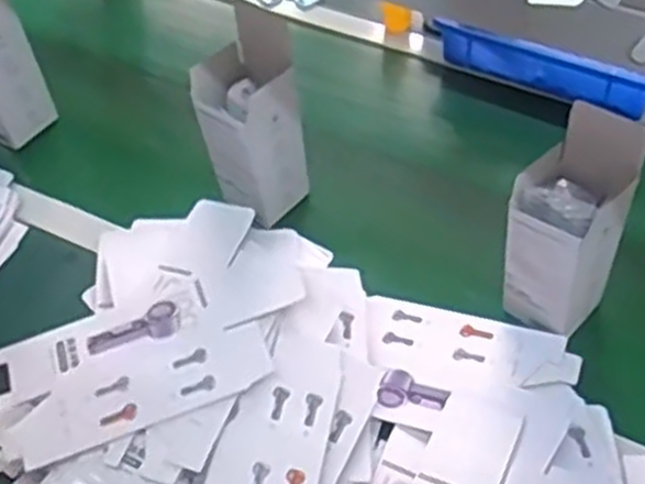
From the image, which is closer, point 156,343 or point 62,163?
point 156,343

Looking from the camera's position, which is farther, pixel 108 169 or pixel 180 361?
pixel 108 169

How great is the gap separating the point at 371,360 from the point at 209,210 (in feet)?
0.762

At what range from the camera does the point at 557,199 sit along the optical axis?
28.92 inches

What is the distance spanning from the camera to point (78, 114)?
43.19 inches

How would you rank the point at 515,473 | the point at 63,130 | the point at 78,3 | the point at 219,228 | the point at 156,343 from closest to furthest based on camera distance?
the point at 515,473
the point at 156,343
the point at 219,228
the point at 63,130
the point at 78,3

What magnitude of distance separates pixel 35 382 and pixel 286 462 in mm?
242

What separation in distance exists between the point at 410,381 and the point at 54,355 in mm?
329

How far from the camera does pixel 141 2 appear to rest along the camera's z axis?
122.7 centimetres

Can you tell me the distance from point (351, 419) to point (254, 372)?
9.5cm

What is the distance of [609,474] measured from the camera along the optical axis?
730 mm

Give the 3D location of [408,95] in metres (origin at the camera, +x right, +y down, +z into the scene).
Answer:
(0.108, -0.184, 1.101)

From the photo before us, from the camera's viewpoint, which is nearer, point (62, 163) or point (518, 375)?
point (518, 375)

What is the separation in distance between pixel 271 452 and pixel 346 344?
12.4cm

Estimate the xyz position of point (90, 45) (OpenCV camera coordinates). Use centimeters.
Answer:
(-28.6, -24.2, 109.6)

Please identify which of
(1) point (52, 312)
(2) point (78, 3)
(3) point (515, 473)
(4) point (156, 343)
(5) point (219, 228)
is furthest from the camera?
(2) point (78, 3)

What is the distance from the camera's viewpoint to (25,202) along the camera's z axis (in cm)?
100.4

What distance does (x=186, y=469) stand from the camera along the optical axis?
745 millimetres

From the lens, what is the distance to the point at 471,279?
94.4cm

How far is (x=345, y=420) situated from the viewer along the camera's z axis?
0.769m

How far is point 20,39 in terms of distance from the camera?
3.304 feet

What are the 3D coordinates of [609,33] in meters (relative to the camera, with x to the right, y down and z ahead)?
(0.155, -0.113, 0.471)

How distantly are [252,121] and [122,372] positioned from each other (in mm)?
265
